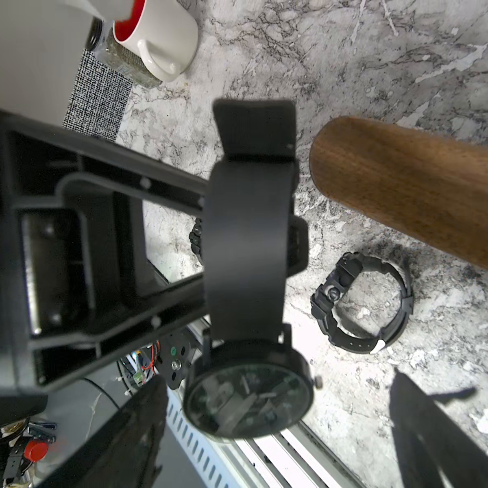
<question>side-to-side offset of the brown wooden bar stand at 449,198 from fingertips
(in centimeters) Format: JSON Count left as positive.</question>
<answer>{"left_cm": -8.2}</answer>
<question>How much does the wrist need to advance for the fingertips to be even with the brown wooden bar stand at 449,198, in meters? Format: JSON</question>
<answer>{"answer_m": 0.065}</answer>
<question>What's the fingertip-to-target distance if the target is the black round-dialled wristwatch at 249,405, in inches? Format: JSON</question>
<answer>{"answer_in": 0.5}</answer>
